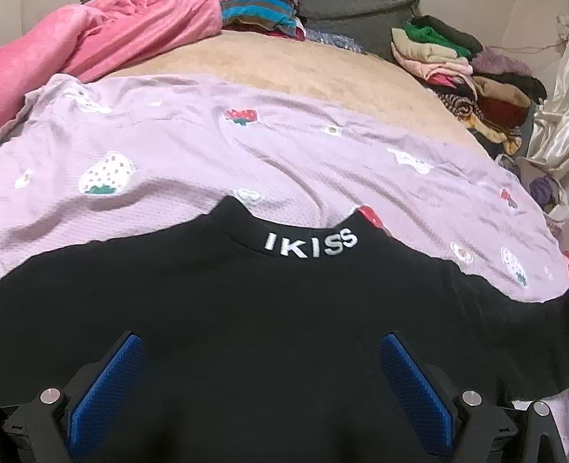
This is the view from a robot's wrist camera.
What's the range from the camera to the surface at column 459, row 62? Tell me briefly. Depth: 1.166 meters.
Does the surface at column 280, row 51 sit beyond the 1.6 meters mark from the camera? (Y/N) N
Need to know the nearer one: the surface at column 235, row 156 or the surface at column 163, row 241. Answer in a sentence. The surface at column 163, row 241 is closer to the camera.
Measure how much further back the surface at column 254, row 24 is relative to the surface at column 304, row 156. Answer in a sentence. The gap is 0.790 meters.
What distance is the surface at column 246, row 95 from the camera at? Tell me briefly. Close to 0.489 meters.
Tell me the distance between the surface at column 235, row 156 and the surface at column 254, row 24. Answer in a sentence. The distance is about 1.243 meters.
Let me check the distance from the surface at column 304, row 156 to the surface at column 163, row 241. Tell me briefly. Estimated: 0.231 meters.
